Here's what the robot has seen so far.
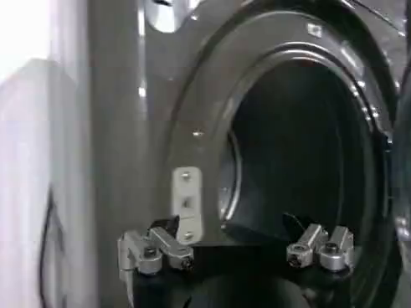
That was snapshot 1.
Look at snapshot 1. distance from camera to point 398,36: 524 millimeters
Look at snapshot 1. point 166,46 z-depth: 298 millimeters
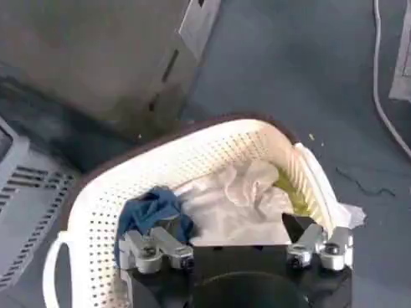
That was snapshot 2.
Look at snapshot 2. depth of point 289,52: 551 millimeters
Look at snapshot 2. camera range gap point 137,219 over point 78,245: 58 millimeters
